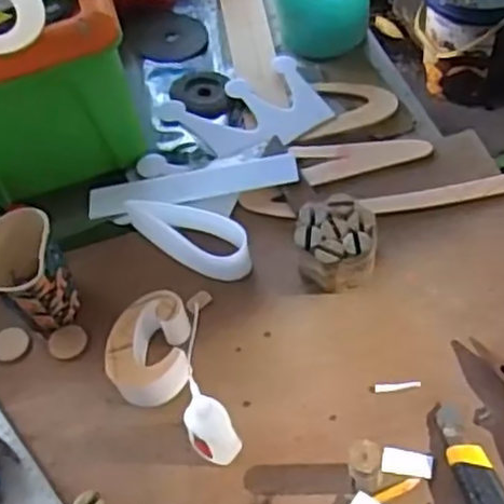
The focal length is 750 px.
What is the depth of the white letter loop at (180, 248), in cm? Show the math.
Edge pixels: (126, 214), (251, 259)
Actual size ~ 12.6 cm
Size in the image = sqrt((251 - 126)**2 + (259 - 214)**2) = 133 px
Distance = focal length * actual size / size in the image = 750 * 12.6 / 133 = 71.1 cm
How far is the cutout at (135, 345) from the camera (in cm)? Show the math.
Edge pixels: (152, 292), (151, 407)
Actual size ~ 9.9 cm
Size in the image = sqrt((152 - 151)**2 + (407 - 292)**2) = 115 px
Distance = focal length * actual size / size in the image = 750 * 9.9 / 115 = 64.6 cm
